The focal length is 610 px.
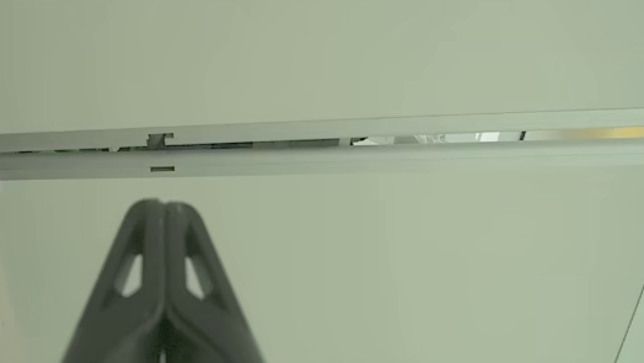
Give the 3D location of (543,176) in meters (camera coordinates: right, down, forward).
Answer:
(0.286, -0.006, 0.921)

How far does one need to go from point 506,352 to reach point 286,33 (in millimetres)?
631

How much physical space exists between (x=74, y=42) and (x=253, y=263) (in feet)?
1.373

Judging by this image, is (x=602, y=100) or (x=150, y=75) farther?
(x=602, y=100)

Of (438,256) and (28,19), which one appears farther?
(438,256)

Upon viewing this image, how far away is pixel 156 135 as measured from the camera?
808mm

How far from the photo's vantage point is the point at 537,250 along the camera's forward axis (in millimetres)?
980

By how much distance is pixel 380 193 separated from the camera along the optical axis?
0.896 metres

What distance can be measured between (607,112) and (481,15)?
219mm

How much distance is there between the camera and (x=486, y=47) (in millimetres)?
824

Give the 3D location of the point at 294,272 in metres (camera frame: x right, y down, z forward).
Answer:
(-0.042, 0.138, 0.936)

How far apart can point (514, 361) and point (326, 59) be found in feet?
1.964

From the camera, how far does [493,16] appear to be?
0.807m

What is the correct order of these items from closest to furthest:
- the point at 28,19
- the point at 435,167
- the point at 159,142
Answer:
the point at 28,19 → the point at 159,142 → the point at 435,167

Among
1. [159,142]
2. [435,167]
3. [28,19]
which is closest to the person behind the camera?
[28,19]

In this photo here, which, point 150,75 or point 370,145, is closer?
point 150,75

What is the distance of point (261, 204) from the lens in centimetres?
87.6

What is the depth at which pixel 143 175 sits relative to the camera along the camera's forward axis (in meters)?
0.818

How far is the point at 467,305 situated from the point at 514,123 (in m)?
0.299

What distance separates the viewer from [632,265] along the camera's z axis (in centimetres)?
101.8

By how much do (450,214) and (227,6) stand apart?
43.0 cm

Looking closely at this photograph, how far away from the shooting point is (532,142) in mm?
894

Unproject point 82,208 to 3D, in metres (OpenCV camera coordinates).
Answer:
(-0.340, 0.039, 0.826)
